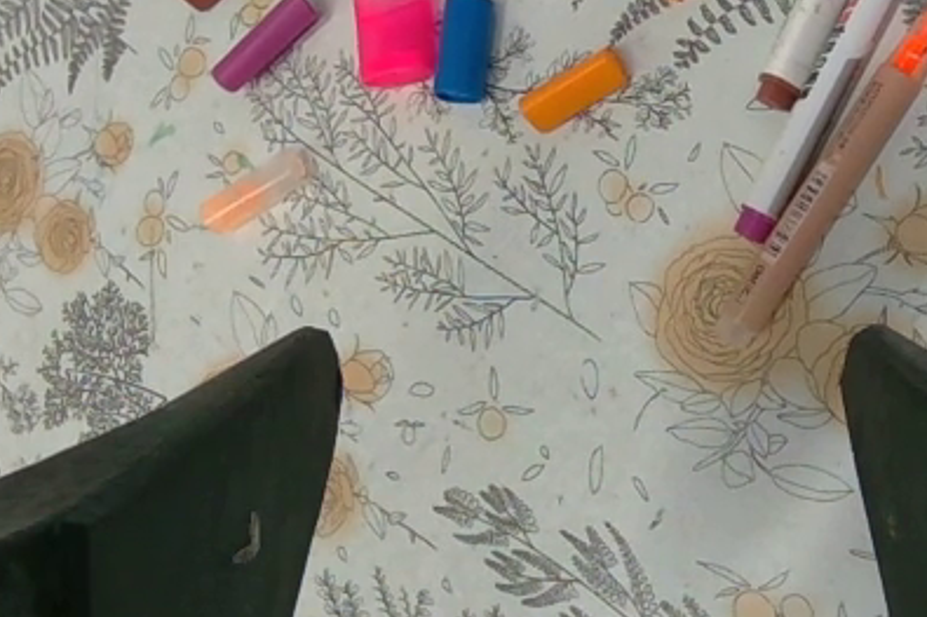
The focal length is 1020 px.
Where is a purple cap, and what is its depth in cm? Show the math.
Position in the image: (289, 19)
Opposite edges: (223, 87), (308, 2)
Apparent span = √((308 − 223)² + (87 − 2)²) = 120 px
Physical span ≈ 4.1 cm
Depth = focal length × physical span ÷ apparent span = 1020 × 4.1 ÷ 120 = 34.9 cm
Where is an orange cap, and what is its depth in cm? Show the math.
Position in the image: (594, 78)
Opposite edges: (528, 118), (621, 63)
Apparent span = √((621 − 528)² + (118 − 63)²) = 108 px
Physical span ≈ 3.1 cm
Depth = focal length × physical span ÷ apparent span = 1020 × 3.1 ÷ 108 = 29.3 cm
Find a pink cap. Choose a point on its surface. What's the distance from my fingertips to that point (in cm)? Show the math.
Where the fingertips would meet: at (588, 350), depth ≈ 14.9 cm
Pink cap: at (395, 1), depth ≈ 30.8 cm
Forward = object depth − fingertip depth = 30.8 − 14.9 = 15.9 cm
Right of the fingertips ≈ -6.0 cm
Down from the fingertips ≈ -8.6 cm
Straight-line distance = √(forward² + right² + down²) = √(15.9² + (-6.0)² + (-8.6)²) = 19.0 cm
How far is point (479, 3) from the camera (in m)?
0.30
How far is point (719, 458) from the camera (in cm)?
26.7
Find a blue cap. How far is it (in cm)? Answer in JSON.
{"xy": [470, 8], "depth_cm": 30.0}
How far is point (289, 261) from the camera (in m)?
0.33
